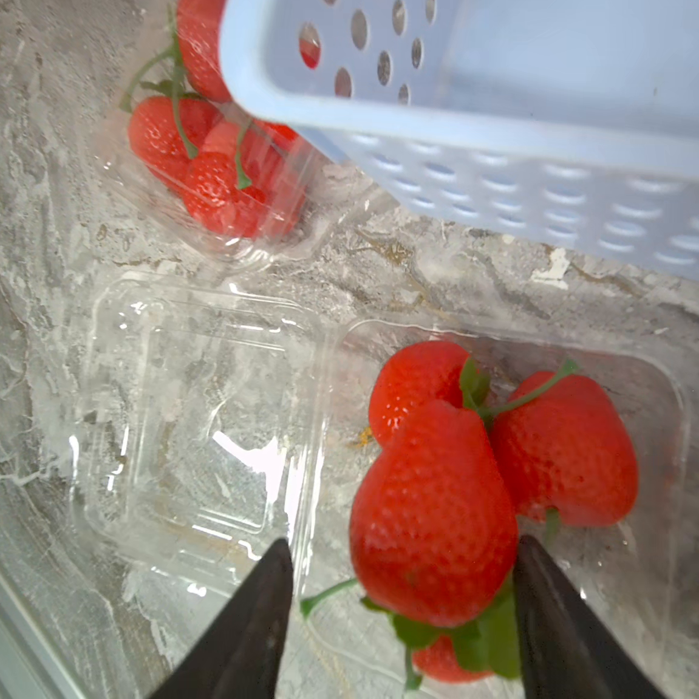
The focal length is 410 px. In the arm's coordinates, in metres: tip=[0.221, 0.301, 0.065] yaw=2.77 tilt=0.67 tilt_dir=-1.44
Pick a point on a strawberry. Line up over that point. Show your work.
Strawberry: at (430, 512)
Going straight down, the gripper lands at: (409, 562)
Offset right in the picture ≈ 0.007 m
Offset up in the picture ≈ 0.012 m
Picture right, in the arm's axes = (cos(yaw), sin(yaw)) = (cos(2.77), sin(2.77)) = (-0.932, 0.363)
Picture up, in the arm's axes = (-sin(yaw), cos(yaw)) = (-0.363, -0.932)
Move = offset right * picture right + offset up * picture up = 0.007 * (-0.932, 0.363) + 0.012 * (-0.363, -0.932) = (-0.011, -0.009) m
New position = tip + move = (0.221, 0.301) + (-0.011, -0.009) = (0.210, 0.292) m
Distance to move = sqrt((-0.011)^2 + (-0.009)^2) = 0.014 m
Lined up before moving (within 0.02 m)? 0.014 < 0.02, so yes
